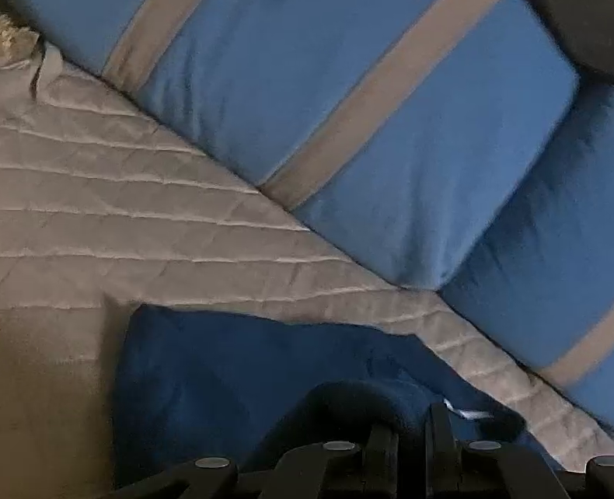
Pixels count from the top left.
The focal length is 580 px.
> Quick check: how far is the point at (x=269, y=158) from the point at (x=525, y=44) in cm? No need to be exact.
26
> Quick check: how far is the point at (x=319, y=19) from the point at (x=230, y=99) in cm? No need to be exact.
10
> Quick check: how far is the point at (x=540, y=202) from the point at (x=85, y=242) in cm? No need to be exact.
42
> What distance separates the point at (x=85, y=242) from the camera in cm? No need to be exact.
39
